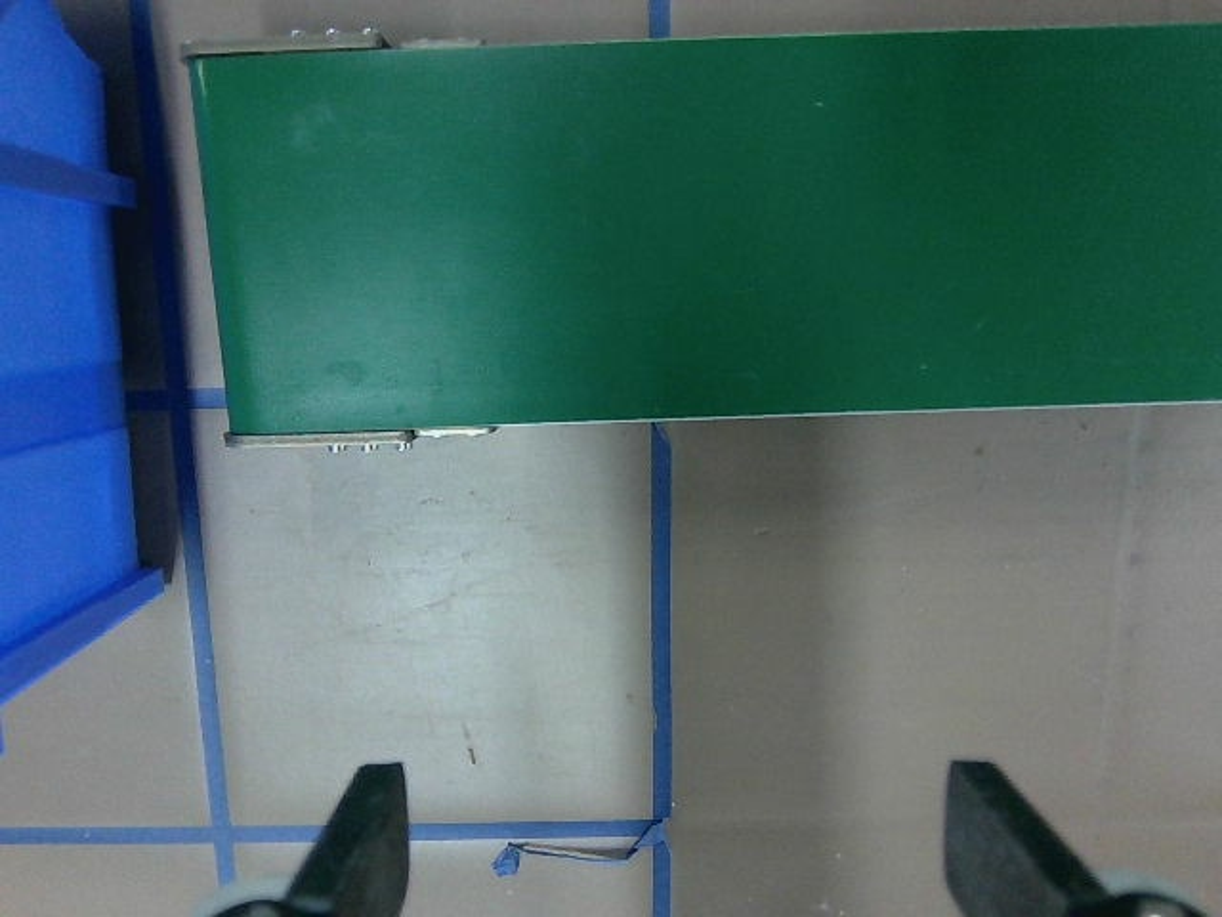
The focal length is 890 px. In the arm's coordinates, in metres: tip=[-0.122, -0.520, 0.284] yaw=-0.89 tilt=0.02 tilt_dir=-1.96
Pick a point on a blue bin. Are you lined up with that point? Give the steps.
Blue bin: pixel (73, 577)
Spot straight below the gripper: (638, 497)
Error right in the picture ≈ -0.252 m
Error up in the picture ≈ -0.019 m
Picture right, in the arm's axes = (cos(yaw), sin(yaw)) = (cos(-0.89), sin(-0.89)) = (0.629, -0.777)
Picture up, in the arm's axes = (-sin(yaw), cos(yaw)) = (0.777, 0.629)
Move = error right × picture right + error up × picture up = -0.252 × (0.629, -0.777) + (-0.019) × (0.777, 0.629) = (-0.173, 0.184) m
Goal = tip + move = (-0.122, -0.520) + (-0.173, 0.184) = (-0.295, -0.336) m
Length of the move = √((-0.173)² + 0.184²) = 0.253 m
Lined up (within 0.02 m)? 0.253 ≥ 0.02, so no
